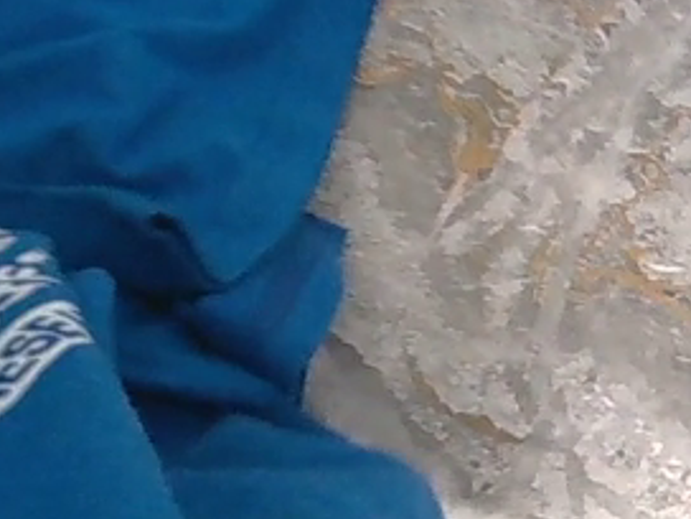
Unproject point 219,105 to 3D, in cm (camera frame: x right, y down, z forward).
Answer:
(-3.4, -4.1, 27.3)

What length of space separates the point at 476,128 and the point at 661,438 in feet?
0.341

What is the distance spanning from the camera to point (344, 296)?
293mm

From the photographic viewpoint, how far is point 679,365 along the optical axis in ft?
0.914

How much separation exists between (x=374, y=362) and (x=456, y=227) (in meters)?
0.046

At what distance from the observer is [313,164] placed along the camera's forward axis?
0.924ft

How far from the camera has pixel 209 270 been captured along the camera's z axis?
0.824 ft

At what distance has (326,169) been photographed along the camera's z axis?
0.301m

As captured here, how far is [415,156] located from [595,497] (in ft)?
0.366

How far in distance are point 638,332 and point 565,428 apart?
34 millimetres

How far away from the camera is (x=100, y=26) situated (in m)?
0.277

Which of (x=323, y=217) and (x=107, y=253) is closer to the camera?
(x=107, y=253)

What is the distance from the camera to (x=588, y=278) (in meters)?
0.286

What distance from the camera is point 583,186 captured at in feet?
0.950

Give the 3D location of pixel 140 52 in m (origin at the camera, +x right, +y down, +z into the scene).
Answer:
(-0.054, -0.055, 0.267)

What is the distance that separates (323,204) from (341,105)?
30 mm

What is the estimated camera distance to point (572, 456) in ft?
0.916

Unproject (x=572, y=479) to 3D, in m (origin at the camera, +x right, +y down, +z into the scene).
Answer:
(0.064, 0.063, 0.278)

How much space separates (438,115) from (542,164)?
0.111 ft
